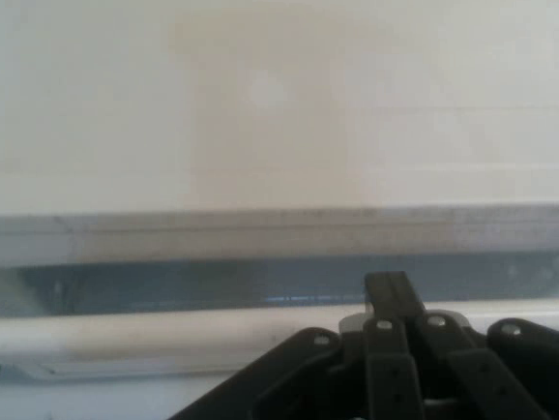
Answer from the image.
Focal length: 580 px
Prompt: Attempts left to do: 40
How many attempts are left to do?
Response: 40 attempts

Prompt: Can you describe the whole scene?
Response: A pale, off-white surface with a faint beige patch fills the upper part of the view. Below it, a grey horizontal band runs across the photo, with a whitish ledge or bar beneath. A black gripper with visible silver screws reaches in from the lower right.

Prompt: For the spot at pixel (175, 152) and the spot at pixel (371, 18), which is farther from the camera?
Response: the spot at pixel (371, 18)

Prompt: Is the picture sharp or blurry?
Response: Somewhat blurry and soft.

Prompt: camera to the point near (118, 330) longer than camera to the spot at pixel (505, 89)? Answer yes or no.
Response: no

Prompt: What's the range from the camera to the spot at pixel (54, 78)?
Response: 28.2 centimetres

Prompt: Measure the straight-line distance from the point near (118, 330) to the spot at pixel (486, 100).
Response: 20.4 centimetres

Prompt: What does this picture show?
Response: It shows a black robotic gripper in front of a pale, off-white surface with a long horizontal grey gap or recess below it.

